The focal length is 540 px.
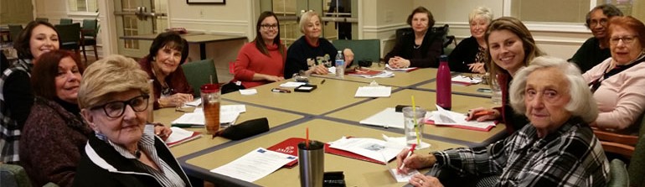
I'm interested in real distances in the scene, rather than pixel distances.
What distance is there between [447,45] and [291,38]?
2.16 m

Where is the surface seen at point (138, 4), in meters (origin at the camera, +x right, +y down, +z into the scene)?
(-2.93, -1.42, 8.67)

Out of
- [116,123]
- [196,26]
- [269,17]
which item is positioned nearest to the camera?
[116,123]

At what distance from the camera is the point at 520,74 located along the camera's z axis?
5.86 feet

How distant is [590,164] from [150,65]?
2413mm

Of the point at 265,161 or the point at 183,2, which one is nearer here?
the point at 265,161

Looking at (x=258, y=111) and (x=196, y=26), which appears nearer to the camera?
(x=258, y=111)

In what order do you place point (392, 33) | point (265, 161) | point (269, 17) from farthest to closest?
point (392, 33) > point (269, 17) > point (265, 161)

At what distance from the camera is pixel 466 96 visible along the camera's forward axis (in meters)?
3.08

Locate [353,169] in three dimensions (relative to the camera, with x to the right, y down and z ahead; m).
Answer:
(0.10, 0.25, 1.81)

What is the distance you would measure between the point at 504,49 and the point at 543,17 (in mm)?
3392

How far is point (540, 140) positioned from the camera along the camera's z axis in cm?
164

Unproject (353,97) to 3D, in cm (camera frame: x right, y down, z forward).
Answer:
(18, 2, 307)

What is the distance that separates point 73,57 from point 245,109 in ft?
2.89

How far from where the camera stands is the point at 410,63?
14.3 feet

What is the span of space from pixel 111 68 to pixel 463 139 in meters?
1.35

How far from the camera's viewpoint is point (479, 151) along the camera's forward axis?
197 centimetres

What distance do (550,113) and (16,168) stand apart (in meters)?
1.53

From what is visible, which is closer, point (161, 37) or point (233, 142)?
point (233, 142)

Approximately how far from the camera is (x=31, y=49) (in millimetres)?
3084

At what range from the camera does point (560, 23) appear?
5.29 m

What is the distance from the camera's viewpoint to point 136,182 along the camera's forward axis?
4.79 ft

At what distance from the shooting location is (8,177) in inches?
57.8
